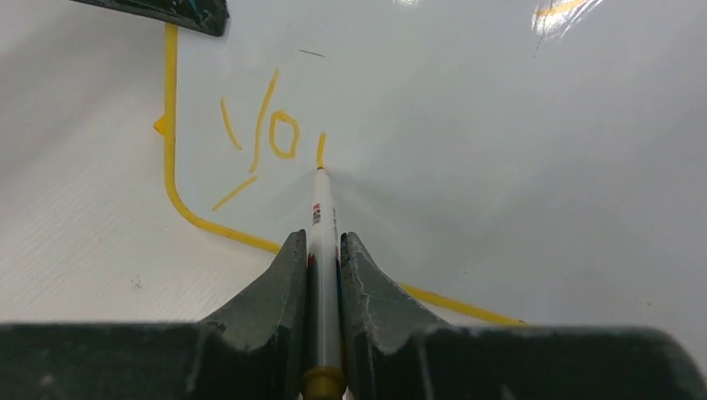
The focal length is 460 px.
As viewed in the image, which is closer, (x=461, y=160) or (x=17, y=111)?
(x=461, y=160)

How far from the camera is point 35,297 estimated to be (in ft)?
0.824

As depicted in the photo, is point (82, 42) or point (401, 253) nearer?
point (401, 253)

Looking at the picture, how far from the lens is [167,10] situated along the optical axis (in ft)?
0.632

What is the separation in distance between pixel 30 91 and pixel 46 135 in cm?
4.2

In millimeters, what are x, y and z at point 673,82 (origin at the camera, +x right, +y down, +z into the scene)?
(117, -43, 171)

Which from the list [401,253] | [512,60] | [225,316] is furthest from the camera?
[401,253]

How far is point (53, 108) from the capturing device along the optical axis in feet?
0.993

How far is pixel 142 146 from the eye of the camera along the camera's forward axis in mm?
296

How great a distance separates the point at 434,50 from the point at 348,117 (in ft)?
0.155

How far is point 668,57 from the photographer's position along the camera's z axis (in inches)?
6.62

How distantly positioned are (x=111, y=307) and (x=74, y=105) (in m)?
0.148

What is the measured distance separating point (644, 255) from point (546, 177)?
0.182ft

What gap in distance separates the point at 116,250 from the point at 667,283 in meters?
0.284

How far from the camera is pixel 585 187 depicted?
196mm

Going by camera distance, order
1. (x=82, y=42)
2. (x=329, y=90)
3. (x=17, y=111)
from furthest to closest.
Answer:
(x=82, y=42)
(x=17, y=111)
(x=329, y=90)

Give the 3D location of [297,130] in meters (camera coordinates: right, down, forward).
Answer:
(-0.026, -0.033, 0.215)

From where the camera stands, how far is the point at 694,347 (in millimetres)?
218

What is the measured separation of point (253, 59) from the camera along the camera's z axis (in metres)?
0.204

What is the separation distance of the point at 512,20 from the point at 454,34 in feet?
0.071

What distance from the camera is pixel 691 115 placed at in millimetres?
175

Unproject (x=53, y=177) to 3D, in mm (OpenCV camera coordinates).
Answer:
(-193, -15, 282)

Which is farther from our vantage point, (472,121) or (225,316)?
(472,121)
